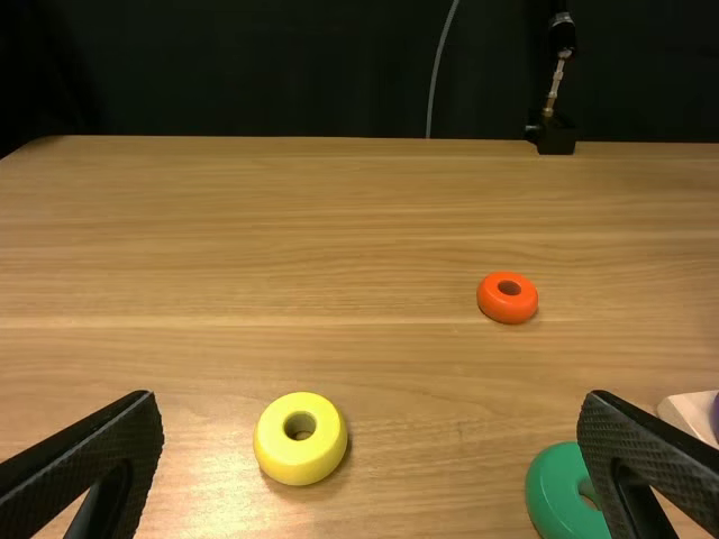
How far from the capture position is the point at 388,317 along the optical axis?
32.1cm

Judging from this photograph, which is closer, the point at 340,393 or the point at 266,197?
the point at 340,393

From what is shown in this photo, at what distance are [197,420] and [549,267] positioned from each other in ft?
0.97

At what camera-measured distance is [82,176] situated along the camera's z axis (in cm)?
48.6

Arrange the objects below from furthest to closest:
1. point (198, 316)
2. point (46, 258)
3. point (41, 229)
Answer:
1. point (41, 229)
2. point (46, 258)
3. point (198, 316)

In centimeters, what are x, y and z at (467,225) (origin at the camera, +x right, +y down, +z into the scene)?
(10.1, -4.1, 42.5)

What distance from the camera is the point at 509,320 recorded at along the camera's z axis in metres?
0.31

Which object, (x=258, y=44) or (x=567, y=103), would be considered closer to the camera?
(x=258, y=44)

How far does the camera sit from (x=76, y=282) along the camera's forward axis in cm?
34.4

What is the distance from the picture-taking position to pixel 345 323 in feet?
1.03

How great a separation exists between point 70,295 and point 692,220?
57.2 centimetres

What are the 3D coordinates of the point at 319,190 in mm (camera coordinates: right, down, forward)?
(-47, -83, 473)

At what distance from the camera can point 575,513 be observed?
0.19 m

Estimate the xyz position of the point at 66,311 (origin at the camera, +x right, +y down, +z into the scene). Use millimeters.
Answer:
(-216, 32, 317)

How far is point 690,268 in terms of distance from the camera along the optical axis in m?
0.38

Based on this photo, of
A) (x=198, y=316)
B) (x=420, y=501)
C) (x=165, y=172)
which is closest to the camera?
(x=420, y=501)

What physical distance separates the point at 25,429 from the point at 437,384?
238 mm

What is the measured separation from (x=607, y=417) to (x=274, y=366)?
235 mm

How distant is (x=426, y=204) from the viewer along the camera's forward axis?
1.487 ft

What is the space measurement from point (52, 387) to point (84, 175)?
0.31 meters

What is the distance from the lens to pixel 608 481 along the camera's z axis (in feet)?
0.24

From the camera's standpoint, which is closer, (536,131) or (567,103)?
(536,131)

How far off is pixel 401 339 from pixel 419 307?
3.7 centimetres
